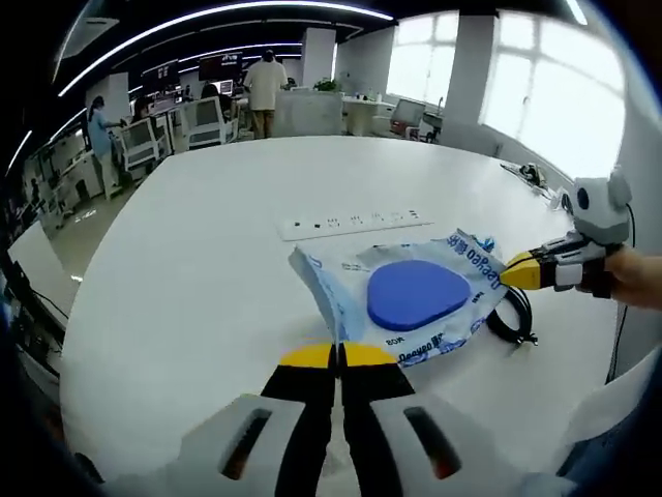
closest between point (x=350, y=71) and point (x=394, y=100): Point (x=394, y=100)
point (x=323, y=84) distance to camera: 2.67 m
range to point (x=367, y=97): 2.86 m
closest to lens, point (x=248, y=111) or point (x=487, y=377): Point (x=487, y=377)
